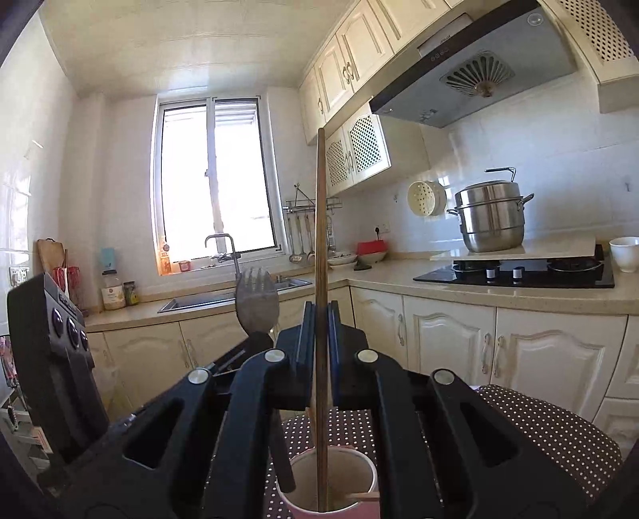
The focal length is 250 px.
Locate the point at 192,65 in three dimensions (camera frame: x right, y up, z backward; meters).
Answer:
(-0.921, 1.287, -1.221)

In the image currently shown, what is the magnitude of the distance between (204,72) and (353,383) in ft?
6.70

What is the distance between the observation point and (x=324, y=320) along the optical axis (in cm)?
11.4

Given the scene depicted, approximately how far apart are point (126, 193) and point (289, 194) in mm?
1229

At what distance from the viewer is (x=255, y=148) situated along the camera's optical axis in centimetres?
182.6

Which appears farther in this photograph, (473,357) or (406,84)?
(406,84)

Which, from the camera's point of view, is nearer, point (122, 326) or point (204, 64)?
point (122, 326)

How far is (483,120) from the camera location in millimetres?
922

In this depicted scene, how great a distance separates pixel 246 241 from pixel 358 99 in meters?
1.24

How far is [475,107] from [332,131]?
1.02 m

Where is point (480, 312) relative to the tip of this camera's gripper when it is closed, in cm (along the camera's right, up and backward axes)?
(46.1, -15.7, -45.9)

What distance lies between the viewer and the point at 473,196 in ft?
2.50

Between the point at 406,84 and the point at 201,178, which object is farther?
the point at 201,178

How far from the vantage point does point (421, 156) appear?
4.309 ft

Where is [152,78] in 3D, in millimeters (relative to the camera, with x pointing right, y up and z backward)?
(-1238, 1234, -1162)

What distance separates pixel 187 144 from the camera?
159.3 centimetres

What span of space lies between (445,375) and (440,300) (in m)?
0.77

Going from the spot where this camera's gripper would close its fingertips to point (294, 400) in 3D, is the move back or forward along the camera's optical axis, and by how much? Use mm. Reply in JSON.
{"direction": "back", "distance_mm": 64}

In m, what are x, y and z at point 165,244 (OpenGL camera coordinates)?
(-1.066, 0.007, -1.445)

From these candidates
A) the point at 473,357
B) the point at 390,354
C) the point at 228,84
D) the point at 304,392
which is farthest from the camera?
the point at 228,84

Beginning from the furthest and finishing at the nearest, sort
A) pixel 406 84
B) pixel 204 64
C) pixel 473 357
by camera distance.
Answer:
pixel 204 64, pixel 406 84, pixel 473 357

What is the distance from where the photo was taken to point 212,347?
0.98m

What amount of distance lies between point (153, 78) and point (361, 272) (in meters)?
2.04

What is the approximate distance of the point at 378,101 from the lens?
3.054ft

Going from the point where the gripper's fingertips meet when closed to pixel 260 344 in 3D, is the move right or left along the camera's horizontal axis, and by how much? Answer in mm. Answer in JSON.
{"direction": "left", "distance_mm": 40}

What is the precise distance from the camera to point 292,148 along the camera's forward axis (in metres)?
1.82

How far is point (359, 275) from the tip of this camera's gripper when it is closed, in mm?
1233
